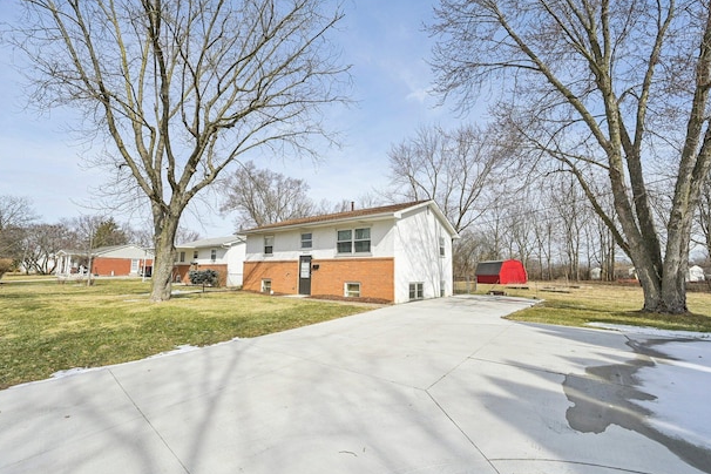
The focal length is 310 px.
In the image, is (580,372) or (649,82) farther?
(649,82)

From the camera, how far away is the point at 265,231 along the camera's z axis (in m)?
17.8

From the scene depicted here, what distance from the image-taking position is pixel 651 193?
10362 millimetres

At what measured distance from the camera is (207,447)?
242 cm

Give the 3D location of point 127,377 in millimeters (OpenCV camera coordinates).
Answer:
(-3032, 1861, 4052)

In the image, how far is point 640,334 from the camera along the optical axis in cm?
696

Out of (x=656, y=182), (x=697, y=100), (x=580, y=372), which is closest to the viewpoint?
(x=580, y=372)

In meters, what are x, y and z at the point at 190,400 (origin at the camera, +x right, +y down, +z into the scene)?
(-1.79, 1.77, 3.32)

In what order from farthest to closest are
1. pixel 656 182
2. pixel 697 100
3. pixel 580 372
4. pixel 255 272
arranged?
pixel 255 272 > pixel 656 182 > pixel 697 100 > pixel 580 372

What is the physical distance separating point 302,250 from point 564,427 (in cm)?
1427

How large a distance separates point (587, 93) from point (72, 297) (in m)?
22.4

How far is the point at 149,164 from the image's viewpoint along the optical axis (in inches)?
457

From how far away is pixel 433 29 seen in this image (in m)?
11.4

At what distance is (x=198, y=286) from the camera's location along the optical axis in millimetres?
23869

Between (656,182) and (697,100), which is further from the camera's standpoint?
(656,182)

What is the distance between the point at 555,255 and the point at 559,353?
42921mm

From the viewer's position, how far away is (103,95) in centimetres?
1053

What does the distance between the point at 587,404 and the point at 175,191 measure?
43.6 ft

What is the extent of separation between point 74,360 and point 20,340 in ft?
7.42

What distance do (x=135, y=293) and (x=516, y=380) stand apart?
1766 centimetres

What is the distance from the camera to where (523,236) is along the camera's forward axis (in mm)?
40936

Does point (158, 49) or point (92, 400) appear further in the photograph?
point (158, 49)

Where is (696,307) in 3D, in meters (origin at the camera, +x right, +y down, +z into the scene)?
(13.87, 2.90, 13.02)
